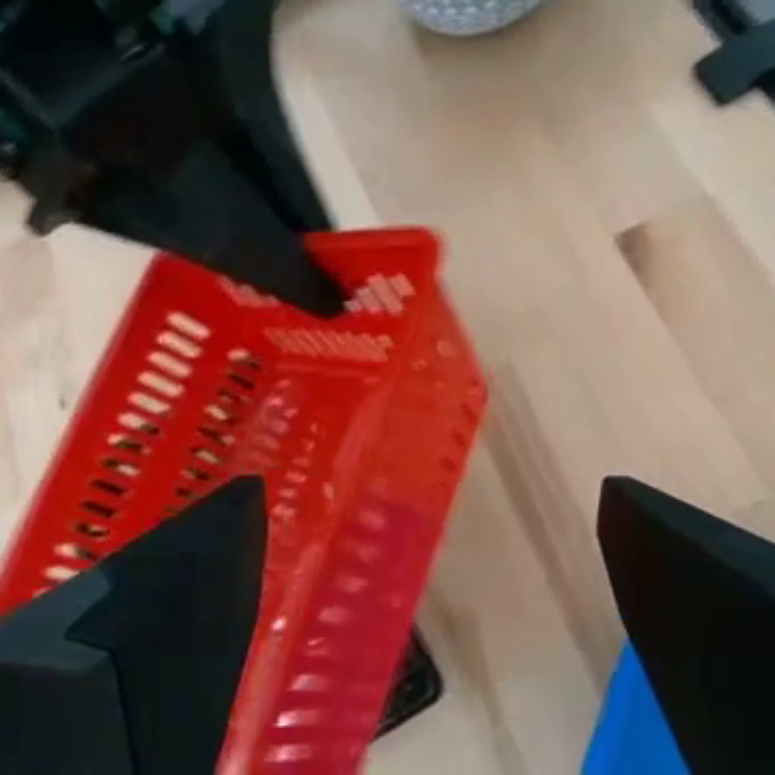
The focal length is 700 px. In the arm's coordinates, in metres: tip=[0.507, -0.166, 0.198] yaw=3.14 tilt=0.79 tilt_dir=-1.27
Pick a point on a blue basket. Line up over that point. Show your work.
Blue basket: at (629, 707)
Where the gripper would land: (536, 615)
Gap right in the image: about 0.030 m
Gap up in the image: about -0.032 m
Image right, in the arm's axes = (cos(yaw), sin(yaw)) = (cos(3.14), sin(3.14)) = (-1.000, 0.002)
Image up, in the arm's axes = (-sin(yaw), cos(yaw)) = (-0.002, -1.000)
Move = gap right * image right + gap up * image up = 0.030 * (-1.000, 0.002) + (-0.032) * (-0.002, -1.000) = (-0.030, 0.032) m
New position = tip + move = (0.507, -0.166) + (-0.030, 0.032) = (0.477, -0.134) m
Distance to move = sqrt((-0.030)^2 + 0.032^2) = 0.044 m
Lined up before moving (within 0.02 m)? 0.044 >= 0.02, so no
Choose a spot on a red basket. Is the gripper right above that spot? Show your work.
Red basket: at (242, 388)
Where the gripper would land: (536, 615)
Gap right in the image: about -0.080 m
Gap up in the image: about 0.065 m
Image right, in the arm's axes = (cos(yaw), sin(yaw)) = (cos(3.14), sin(3.14)) = (-1.000, 0.002)
Image up, in the arm's axes = (-sin(yaw), cos(yaw)) = (-0.002, -1.000)
Move = gap right * image right + gap up * image up = -0.080 * (-1.000, 0.002) + 0.065 * (-0.002, -1.000) = (0.080, -0.065) m
New position = tip + move = (0.507, -0.166) + (0.080, -0.065) = (0.587, -0.231) m
Distance to move = sqrt(0.080^2 + (-0.065)^2) = 0.103 m
Lined up (within 0.02 m)? 0.103 >= 0.02, so no
